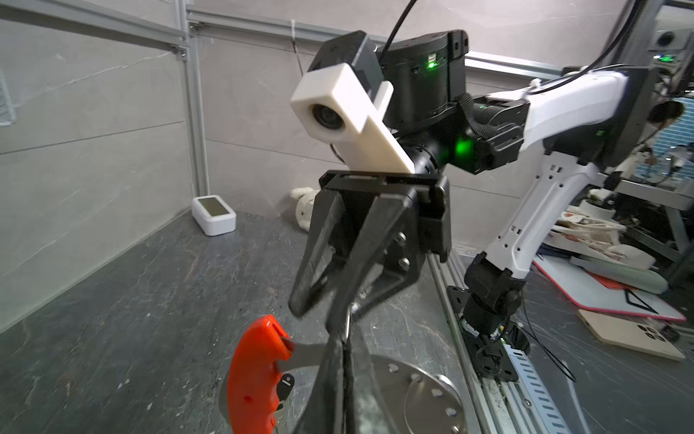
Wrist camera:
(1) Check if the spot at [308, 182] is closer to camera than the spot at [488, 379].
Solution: no
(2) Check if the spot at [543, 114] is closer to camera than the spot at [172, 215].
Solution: yes
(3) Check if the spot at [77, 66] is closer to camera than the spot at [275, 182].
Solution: yes
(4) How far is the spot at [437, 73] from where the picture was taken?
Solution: 19.1 cm
